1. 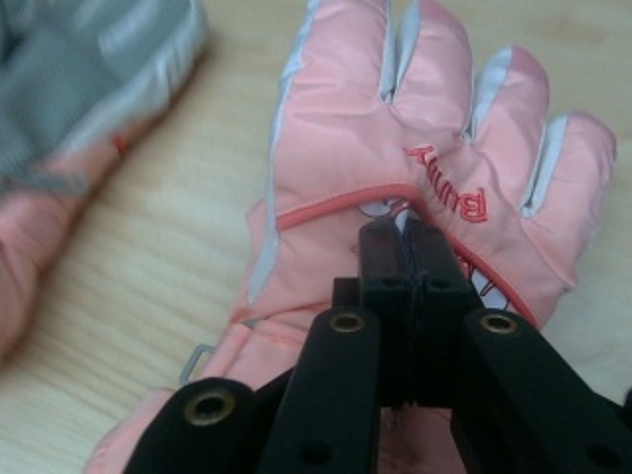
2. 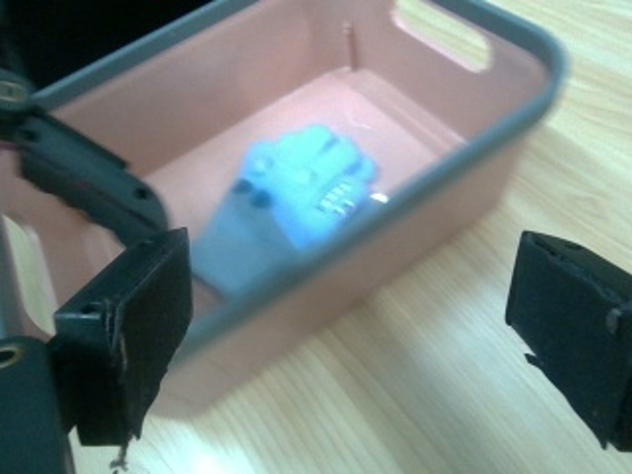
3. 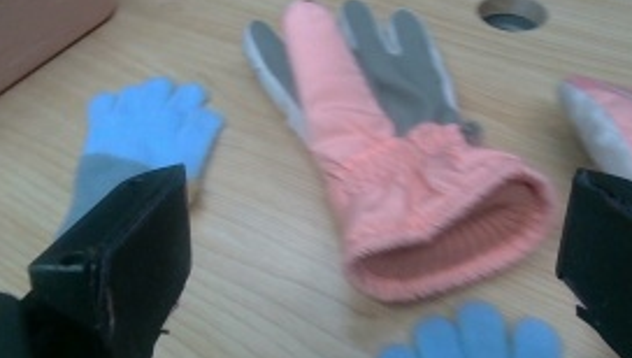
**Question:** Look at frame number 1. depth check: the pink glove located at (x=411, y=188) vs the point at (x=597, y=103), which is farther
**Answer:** point at (x=597, y=103)

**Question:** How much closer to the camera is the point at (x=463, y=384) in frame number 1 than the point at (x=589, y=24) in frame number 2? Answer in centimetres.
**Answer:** 25.6

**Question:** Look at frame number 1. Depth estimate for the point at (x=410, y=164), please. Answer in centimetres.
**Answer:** 11.5

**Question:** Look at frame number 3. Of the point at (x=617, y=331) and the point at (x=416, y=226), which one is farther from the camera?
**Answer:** point at (x=416, y=226)

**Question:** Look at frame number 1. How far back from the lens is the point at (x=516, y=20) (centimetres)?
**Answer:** 22.2

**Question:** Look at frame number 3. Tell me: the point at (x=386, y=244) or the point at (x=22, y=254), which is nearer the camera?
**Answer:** point at (x=386, y=244)

